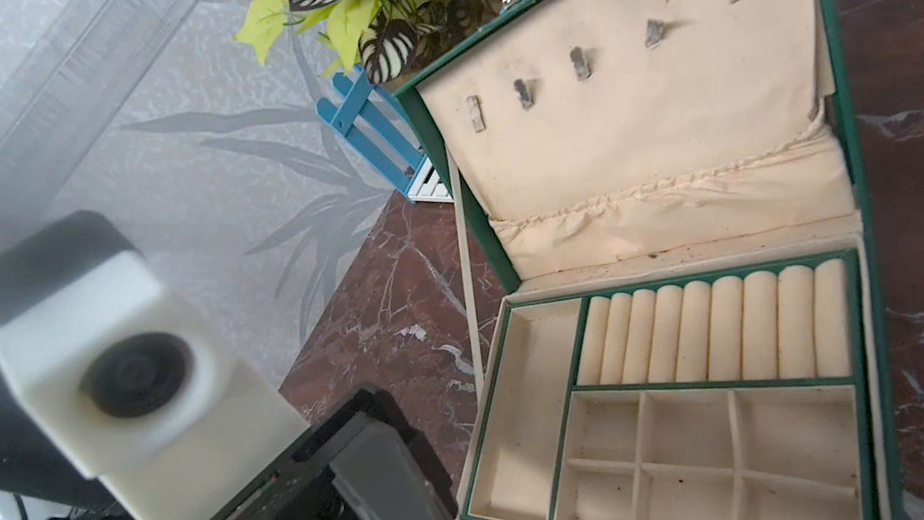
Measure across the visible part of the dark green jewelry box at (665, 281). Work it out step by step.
Physical size ~ 22.5 cm
Edges: (502, 305), (872, 251)
Size in pixels = sqrt((872 - 502)**2 + (305 - 251)**2) = 374 px
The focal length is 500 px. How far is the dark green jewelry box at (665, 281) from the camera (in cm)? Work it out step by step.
Depth = focal length * physical size / size in pixels = 500 * 22.5 / 374 = 30.1 cm
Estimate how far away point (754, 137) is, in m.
0.270
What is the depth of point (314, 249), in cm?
76.2
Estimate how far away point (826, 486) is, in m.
0.220
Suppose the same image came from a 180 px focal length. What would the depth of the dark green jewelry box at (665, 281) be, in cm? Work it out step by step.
Depth = focal length * physical size / size in pixels = 180 * 22.5 / 374 = 10.8 cm
